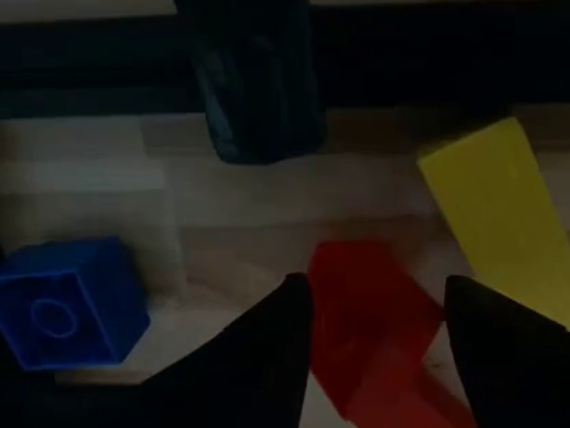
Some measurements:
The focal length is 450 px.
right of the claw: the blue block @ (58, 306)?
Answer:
No.
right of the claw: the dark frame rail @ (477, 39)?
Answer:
Yes.
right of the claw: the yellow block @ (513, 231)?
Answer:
Yes.
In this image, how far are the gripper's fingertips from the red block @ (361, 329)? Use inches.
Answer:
Distance is 0.7 in.
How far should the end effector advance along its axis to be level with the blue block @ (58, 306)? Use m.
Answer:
I'd say 0.009 m.
